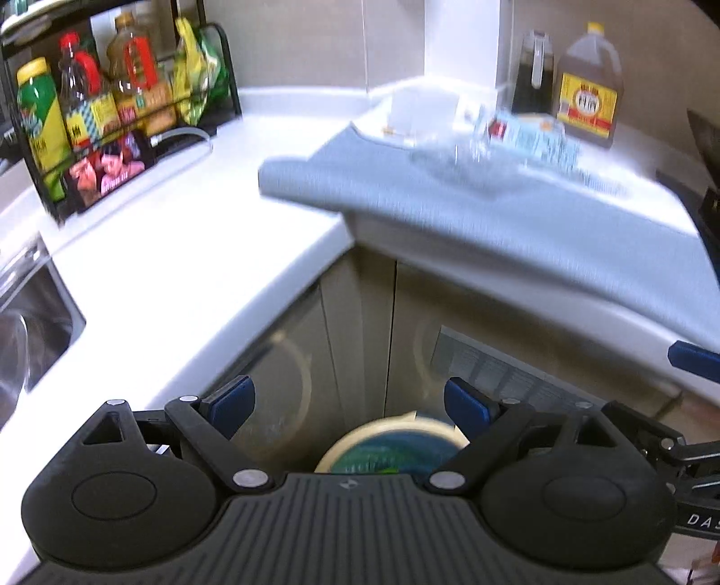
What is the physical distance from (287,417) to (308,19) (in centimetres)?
58.2

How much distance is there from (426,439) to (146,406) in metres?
0.436

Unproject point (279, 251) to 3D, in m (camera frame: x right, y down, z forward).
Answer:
(-0.060, -0.039, 0.267)

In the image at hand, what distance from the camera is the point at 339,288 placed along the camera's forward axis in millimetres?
365

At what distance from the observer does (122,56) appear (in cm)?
33.6

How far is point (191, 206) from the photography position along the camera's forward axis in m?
0.339

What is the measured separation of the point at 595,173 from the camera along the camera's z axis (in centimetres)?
35.5

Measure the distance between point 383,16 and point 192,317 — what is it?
20.01 inches

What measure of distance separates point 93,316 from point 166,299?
8.2 cm

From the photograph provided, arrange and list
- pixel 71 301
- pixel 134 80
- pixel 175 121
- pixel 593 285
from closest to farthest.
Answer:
pixel 593 285 < pixel 71 301 < pixel 134 80 < pixel 175 121

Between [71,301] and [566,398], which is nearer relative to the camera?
[71,301]

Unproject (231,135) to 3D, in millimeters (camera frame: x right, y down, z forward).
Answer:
(-213, -288, 510)

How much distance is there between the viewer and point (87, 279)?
265mm

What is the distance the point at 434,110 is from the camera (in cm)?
40.5

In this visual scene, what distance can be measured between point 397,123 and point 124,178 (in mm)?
429

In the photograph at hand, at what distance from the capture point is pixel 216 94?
0.514m

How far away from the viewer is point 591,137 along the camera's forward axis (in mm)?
472

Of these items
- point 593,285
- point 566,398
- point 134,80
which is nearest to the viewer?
point 593,285

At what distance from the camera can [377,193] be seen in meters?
0.268

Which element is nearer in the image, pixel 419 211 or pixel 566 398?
pixel 419 211

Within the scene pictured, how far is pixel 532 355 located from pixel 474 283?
11.6cm

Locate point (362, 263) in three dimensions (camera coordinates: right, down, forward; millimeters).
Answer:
(9, -40, 376)

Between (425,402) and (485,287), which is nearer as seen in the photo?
(485,287)
